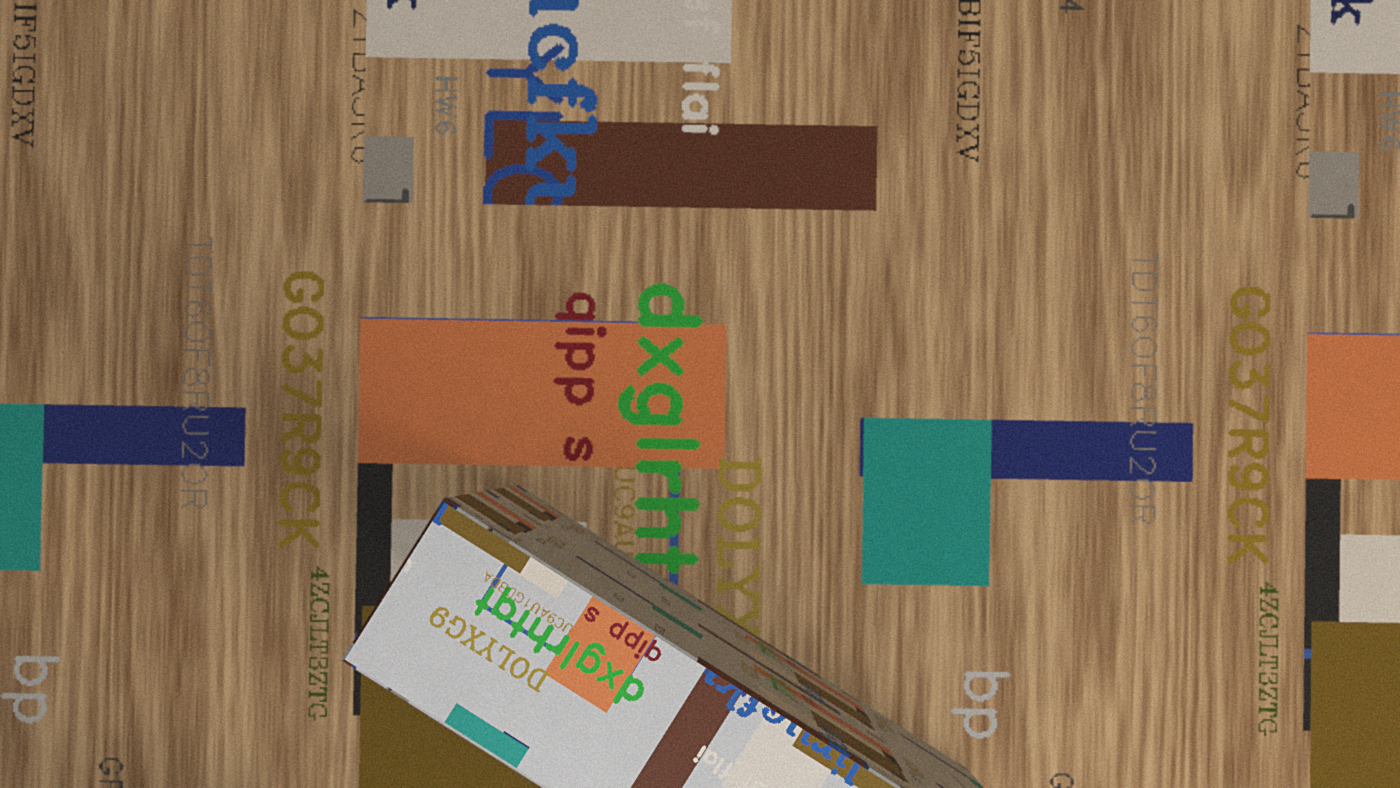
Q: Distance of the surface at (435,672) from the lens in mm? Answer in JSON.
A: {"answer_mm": 650}
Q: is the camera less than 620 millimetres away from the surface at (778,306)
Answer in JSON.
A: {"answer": false}
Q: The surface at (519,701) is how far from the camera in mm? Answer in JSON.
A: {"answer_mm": 650}
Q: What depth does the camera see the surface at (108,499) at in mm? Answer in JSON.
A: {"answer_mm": 923}
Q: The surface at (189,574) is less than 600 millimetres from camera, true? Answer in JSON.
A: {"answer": false}
